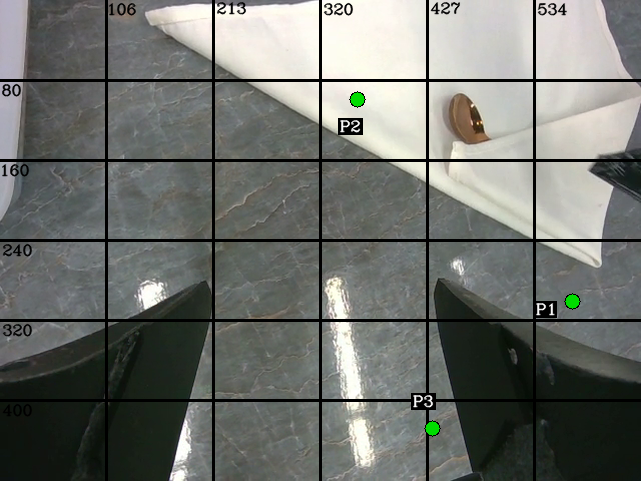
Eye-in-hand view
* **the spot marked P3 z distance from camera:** 356 mm
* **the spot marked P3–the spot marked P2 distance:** 307 mm
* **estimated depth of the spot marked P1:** 409 mm
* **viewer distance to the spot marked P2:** 356 mm
